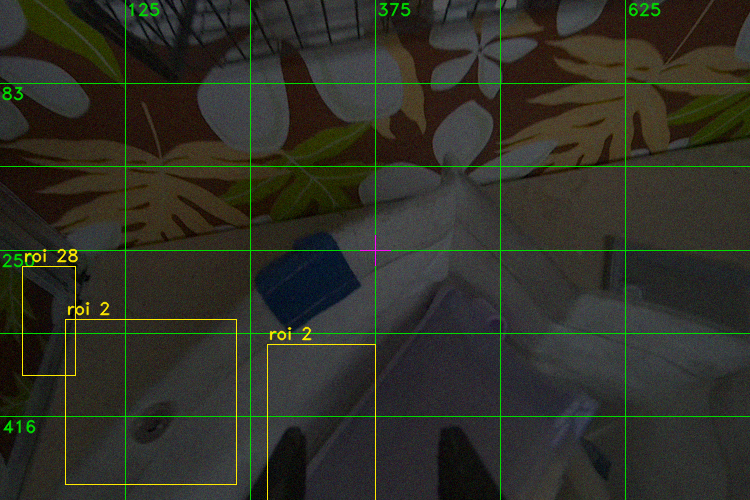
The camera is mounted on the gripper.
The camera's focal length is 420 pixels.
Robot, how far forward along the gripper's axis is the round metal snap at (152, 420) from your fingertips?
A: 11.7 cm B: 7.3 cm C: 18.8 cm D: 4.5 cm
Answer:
D: 4.5 cm
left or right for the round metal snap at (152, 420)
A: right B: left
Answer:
B: left
